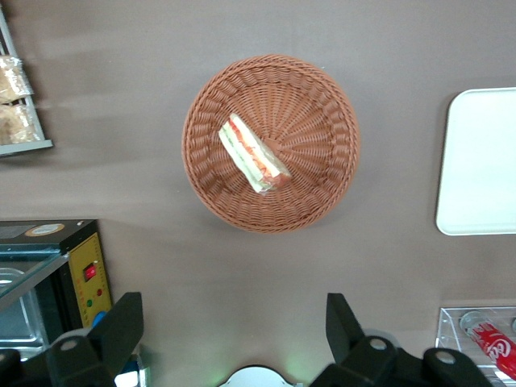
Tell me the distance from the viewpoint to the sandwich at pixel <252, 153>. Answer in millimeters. 487 mm.
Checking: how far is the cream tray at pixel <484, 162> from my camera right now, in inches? 22.1 in.
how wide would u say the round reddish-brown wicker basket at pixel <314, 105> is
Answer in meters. 0.290 m.
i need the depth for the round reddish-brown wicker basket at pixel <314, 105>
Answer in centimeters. 53.2 cm.
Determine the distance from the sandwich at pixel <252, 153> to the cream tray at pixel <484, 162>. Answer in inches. 16.7 in.
